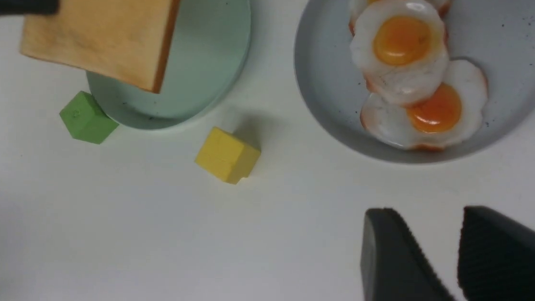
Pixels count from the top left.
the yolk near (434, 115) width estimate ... 2.6 centimetres
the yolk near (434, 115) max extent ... 3.6 centimetres
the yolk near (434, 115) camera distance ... 31.5 centimetres
